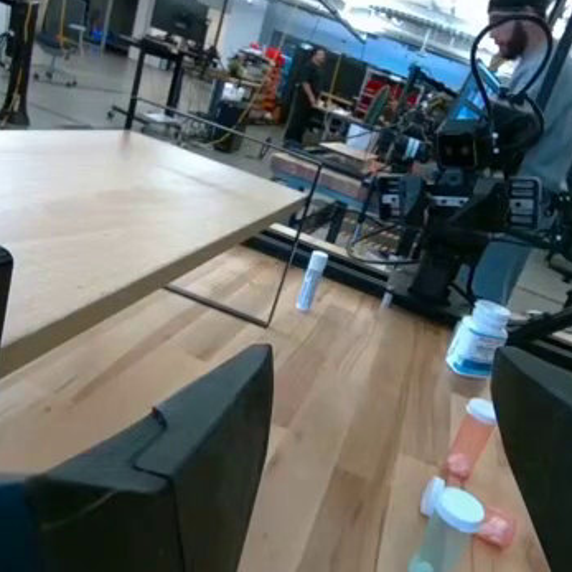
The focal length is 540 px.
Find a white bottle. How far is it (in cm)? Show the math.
Pixel: (482, 333)
Opposite edges: (461, 375), (496, 306)
Apparent span = √((496 - 461)² + (375 - 306)²) = 77 px
Real span ≈ 8.8 cm
Distance = focal length × real span / apparent span = 540 × 8.8 / 77 = 61.7 cm
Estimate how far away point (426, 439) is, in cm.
46.1
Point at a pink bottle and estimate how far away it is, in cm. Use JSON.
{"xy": [496, 531], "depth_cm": 36.4}
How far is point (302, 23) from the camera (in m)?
3.915
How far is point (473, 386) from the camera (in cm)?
58.9
